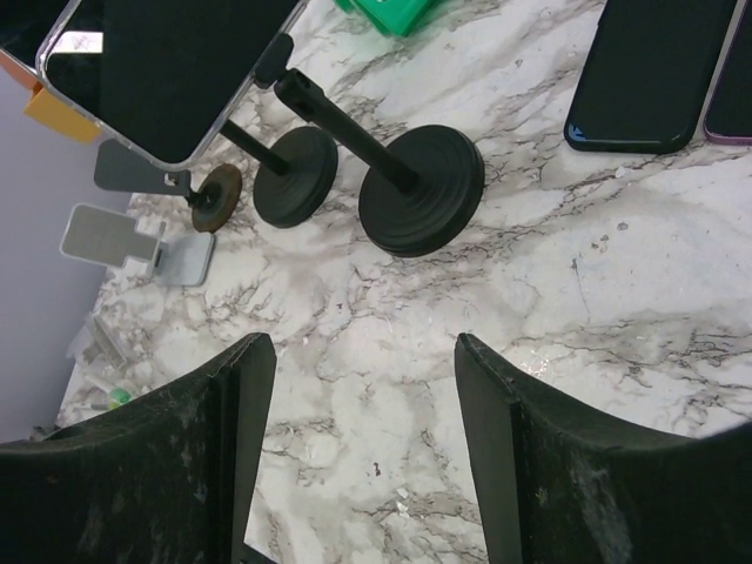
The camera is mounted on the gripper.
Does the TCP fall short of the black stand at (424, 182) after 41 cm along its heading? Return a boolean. False
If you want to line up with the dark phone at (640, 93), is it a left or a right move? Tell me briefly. Going by the photo, right.
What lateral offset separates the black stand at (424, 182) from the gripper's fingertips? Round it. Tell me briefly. My estimate is 4 cm right.
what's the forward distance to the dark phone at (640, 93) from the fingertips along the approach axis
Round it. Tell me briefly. Roughly 19 cm ahead of the tips.
